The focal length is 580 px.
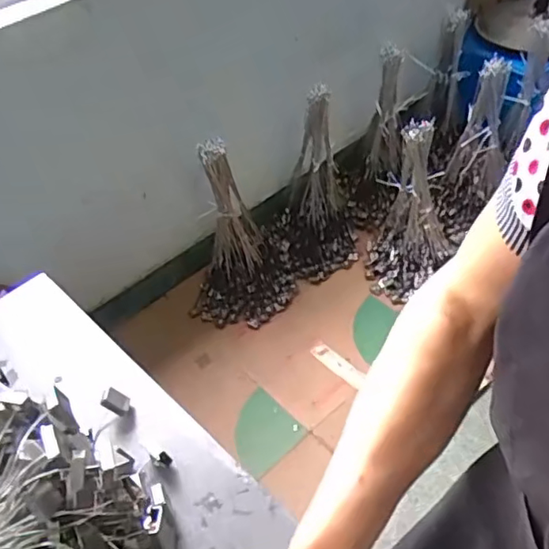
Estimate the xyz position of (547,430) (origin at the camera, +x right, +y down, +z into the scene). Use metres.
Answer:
(0.139, 0.079, 0.293)

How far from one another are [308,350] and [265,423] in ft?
0.949

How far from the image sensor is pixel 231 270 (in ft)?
6.035

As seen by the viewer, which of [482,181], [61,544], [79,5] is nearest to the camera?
[61,544]

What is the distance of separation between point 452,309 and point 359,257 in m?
1.474

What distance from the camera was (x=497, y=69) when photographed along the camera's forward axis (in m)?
1.427

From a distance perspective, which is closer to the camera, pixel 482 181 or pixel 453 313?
pixel 453 313

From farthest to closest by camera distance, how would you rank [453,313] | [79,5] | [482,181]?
[482,181] > [79,5] > [453,313]

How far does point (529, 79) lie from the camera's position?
1.698 meters

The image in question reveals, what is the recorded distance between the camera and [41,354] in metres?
0.788

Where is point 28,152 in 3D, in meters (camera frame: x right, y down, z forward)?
(-0.570, -0.283, 1.336)

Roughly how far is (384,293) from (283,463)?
2.005ft

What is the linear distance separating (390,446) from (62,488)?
0.322m

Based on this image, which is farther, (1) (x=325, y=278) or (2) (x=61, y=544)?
(1) (x=325, y=278)

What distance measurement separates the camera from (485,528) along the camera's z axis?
447 mm

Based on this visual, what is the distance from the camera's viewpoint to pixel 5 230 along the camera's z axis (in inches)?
56.30

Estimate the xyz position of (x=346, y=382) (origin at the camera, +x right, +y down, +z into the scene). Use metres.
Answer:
(0.195, 0.293, 1.571)

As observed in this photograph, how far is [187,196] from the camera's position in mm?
1680

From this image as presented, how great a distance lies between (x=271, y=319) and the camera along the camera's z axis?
5.770 feet

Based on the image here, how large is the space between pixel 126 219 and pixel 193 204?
0.202m

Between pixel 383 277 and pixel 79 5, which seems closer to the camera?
pixel 79 5

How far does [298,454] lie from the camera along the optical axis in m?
1.445

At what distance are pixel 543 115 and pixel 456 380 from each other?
0.192 m
